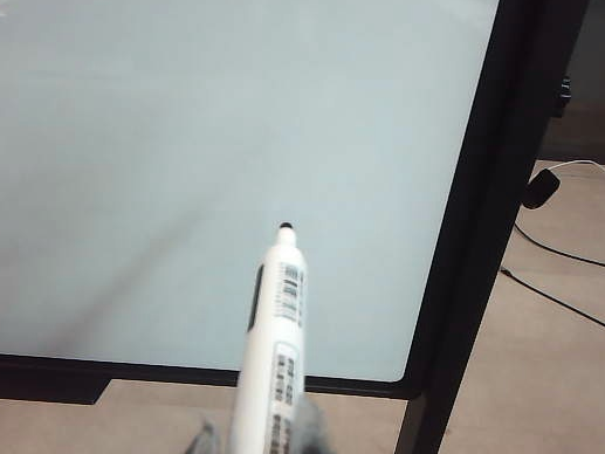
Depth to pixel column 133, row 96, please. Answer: approximately 11.0 inches
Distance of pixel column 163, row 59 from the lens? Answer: approximately 10.6 inches
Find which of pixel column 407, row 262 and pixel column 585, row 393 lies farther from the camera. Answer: pixel column 585, row 393
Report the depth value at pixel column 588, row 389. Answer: approximately 51.4 inches
